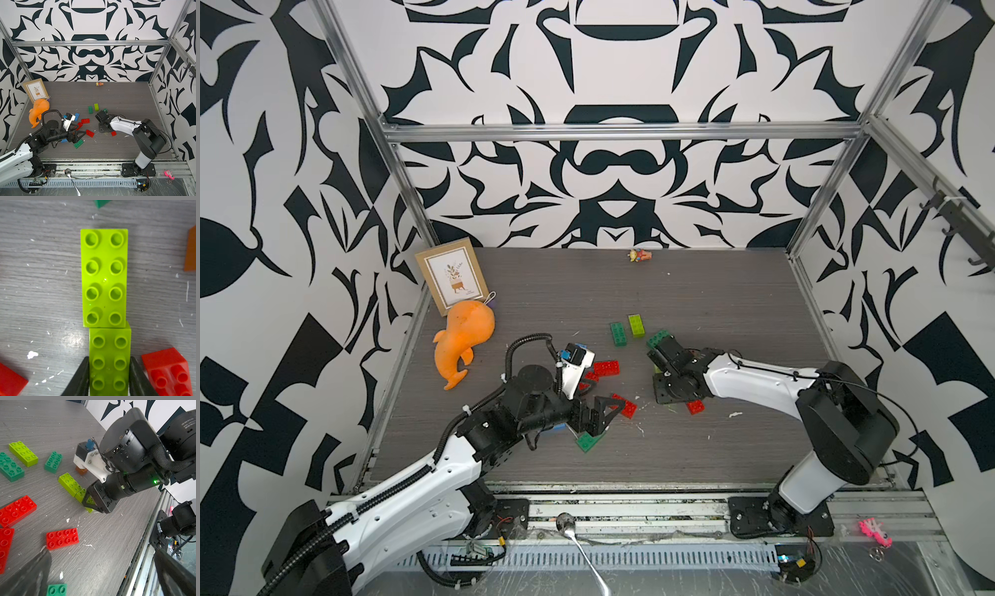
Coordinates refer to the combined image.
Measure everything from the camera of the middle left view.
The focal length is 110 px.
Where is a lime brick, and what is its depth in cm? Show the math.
Pixel: (109, 353)
Edge pixels: (89, 358), (129, 358)
Apparent size = 129 - 89 = 40 px
Actual size ≈ 2.9 cm
Distance = focal length × actual size / apparent size = 110 × 2.9 / 40 = 8.0 cm
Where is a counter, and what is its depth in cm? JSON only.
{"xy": [28, 301], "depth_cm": 9.9}
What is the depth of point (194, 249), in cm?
7.9
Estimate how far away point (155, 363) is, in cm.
8.9
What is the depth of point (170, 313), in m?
0.097
